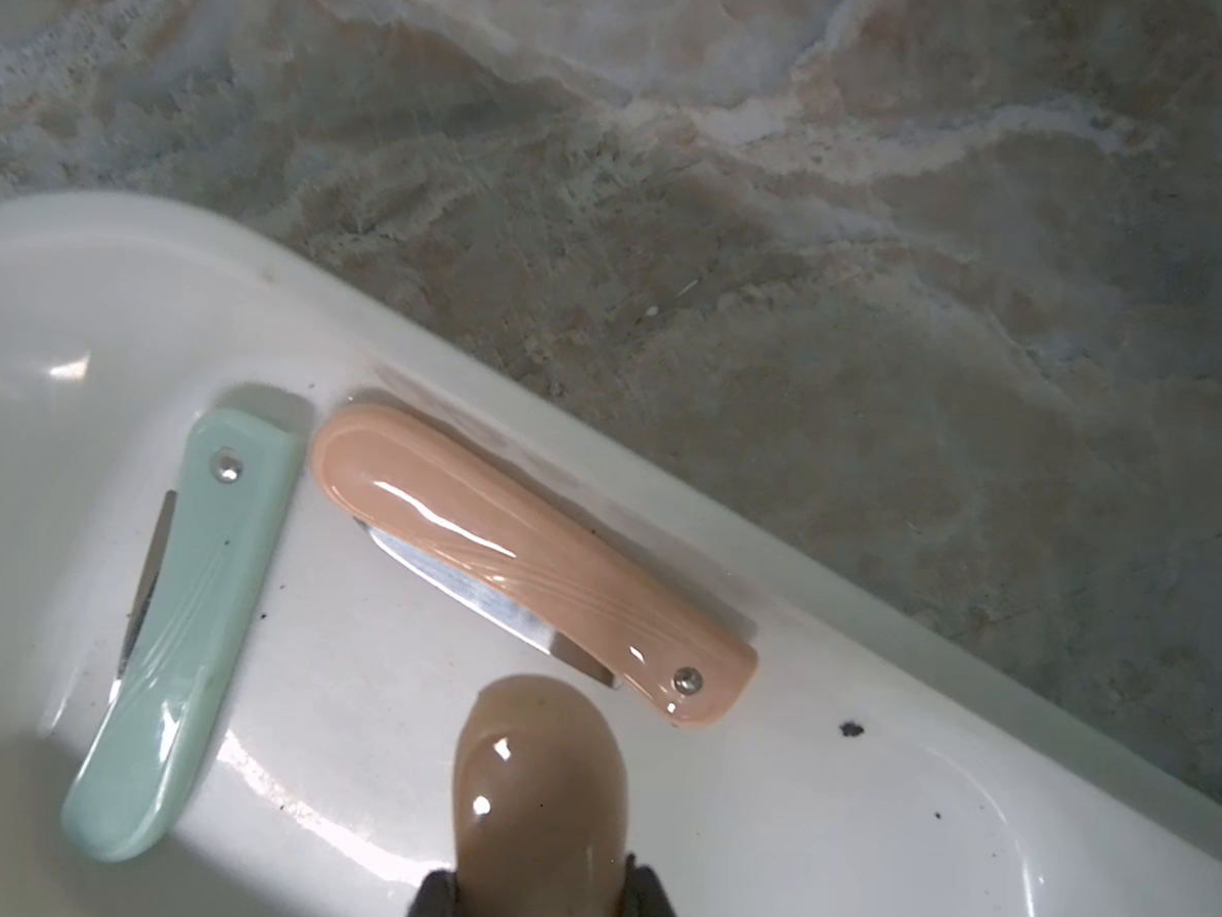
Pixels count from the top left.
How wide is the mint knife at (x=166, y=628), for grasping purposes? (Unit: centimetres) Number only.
2.2
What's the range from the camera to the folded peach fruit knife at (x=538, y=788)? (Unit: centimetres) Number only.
8.7
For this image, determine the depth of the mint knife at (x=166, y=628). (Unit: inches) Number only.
5.6
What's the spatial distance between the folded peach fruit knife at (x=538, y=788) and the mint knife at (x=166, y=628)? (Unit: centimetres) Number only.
9.5
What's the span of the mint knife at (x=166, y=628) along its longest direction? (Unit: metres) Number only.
0.095
